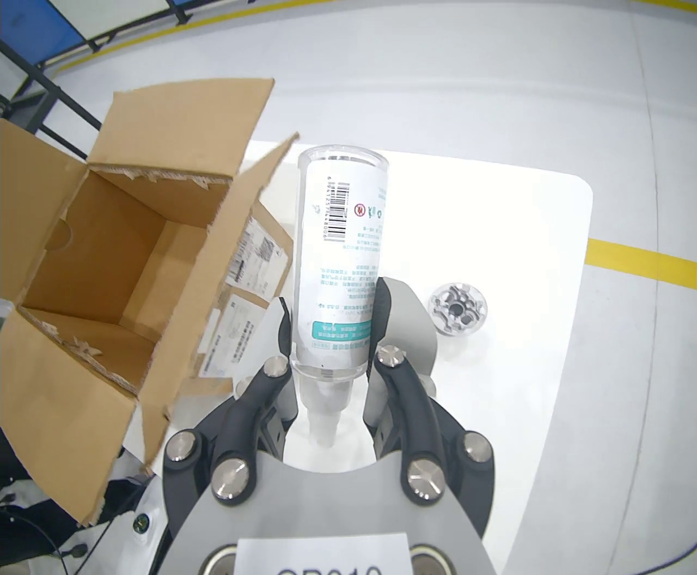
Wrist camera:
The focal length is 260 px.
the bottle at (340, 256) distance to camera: 97 mm
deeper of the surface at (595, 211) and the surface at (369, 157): the surface at (595, 211)
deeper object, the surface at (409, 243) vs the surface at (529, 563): the surface at (529, 563)
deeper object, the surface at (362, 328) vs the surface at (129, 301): the surface at (129, 301)
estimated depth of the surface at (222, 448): 61 mm
